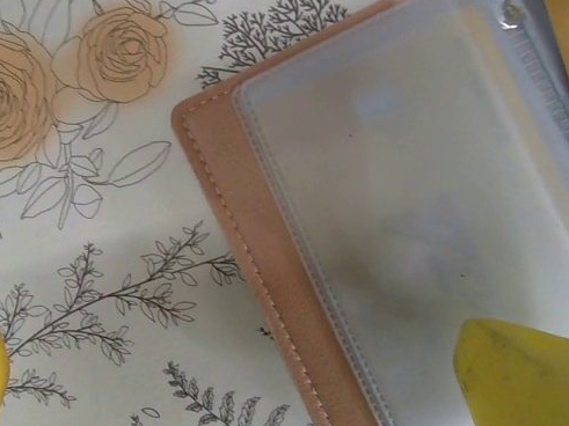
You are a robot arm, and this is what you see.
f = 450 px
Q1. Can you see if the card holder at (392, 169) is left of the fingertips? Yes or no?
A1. No

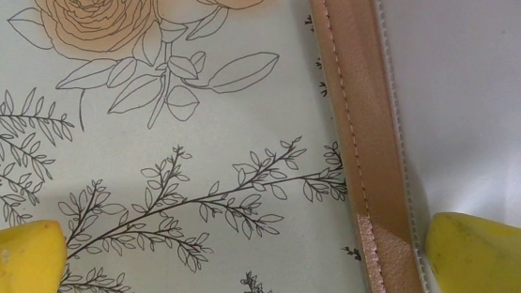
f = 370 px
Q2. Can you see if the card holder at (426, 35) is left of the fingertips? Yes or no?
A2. No

